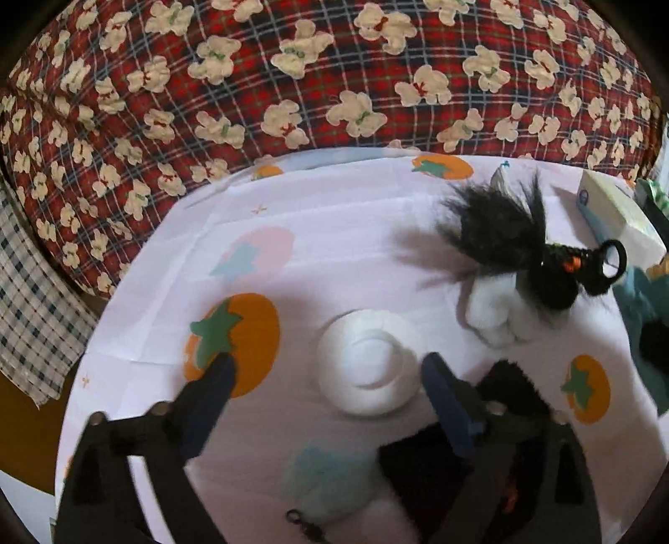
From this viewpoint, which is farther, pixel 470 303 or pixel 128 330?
pixel 128 330

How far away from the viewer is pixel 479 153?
1.024 ft

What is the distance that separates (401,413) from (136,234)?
0.575 metres

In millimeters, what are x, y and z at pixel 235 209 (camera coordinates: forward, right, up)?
(306, -118, 99)

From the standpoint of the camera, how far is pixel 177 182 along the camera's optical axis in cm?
37.5

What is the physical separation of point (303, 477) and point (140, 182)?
1.701 feet

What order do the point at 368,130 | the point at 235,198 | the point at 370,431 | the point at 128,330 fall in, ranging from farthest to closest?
the point at 235,198 > the point at 368,130 > the point at 128,330 > the point at 370,431

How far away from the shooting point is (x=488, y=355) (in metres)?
0.128

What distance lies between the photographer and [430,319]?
0.507ft

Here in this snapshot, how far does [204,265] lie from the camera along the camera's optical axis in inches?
9.36

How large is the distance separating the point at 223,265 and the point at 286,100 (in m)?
0.224

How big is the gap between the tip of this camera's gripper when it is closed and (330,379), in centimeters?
2.1

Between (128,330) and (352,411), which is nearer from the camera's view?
(352,411)

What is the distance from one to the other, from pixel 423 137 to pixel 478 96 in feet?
0.365

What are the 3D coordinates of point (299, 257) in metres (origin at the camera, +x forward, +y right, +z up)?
(0.218, -0.024, 0.024)

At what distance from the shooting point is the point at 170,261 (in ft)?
0.849

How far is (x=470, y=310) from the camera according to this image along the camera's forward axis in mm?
143

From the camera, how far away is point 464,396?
0.073 metres

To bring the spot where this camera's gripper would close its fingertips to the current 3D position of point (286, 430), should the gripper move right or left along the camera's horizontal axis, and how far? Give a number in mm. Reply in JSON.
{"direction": "left", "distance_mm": 22}

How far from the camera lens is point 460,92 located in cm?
23.2

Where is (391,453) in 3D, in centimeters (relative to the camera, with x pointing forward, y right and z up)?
(9.6, 2.9, -7.6)

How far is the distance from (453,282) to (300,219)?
16.3cm

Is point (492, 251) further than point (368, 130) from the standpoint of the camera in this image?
No

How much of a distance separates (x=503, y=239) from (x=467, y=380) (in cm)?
8.5

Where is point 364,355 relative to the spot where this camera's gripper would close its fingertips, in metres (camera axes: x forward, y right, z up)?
(0.017, 0.022, -0.006)

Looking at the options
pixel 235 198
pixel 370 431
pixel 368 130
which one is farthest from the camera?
pixel 235 198

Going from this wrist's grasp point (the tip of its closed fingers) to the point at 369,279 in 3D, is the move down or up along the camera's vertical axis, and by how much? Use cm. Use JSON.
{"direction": "up", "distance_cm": 4.0}
